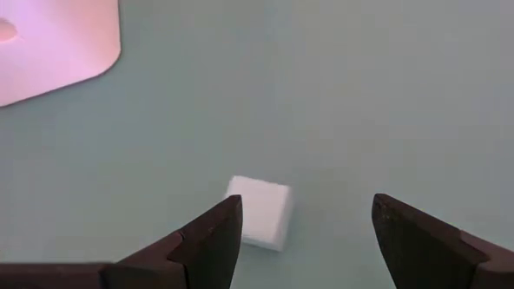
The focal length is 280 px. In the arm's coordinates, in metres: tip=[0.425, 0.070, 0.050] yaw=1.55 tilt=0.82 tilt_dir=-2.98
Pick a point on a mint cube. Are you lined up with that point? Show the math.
Mint cube: at (259, 213)
Going straight down, the gripper lands at: (315, 231)
Offset right in the picture ≈ -0.025 m
Offset up in the picture ≈ 0.004 m
Picture right, in the arm's axes = (cos(yaw), sin(yaw)) = (cos(1.55), sin(1.55)) = (0.021, 1.000)
Picture up, in the arm's axes = (-sin(yaw), cos(yaw)) = (-1.000, 0.021)
Move = offset right × picture right + offset up × picture up = -0.025 × (0.021, 1.000) + 0.004 × (-1.000, 0.021) = (-0.005, -0.025) m
New position = tip + move = (0.425, 0.070) + (-0.005, -0.025) = (0.420, 0.045) m
Distance to move = √((-0.005)² + (-0.025)²) = 0.025 m
Lined up (within 0.02 m)? 0.025 ≥ 0.02, so no
